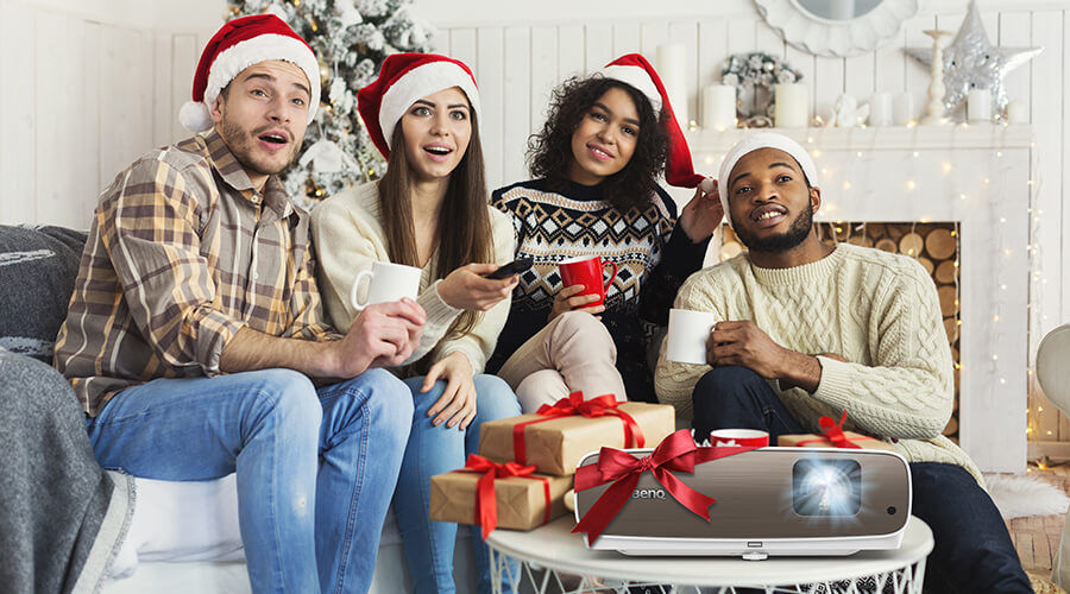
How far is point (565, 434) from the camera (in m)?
1.212
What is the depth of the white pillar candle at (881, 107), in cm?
374.0
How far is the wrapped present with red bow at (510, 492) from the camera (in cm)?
112.2
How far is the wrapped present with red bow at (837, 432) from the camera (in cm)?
121.0
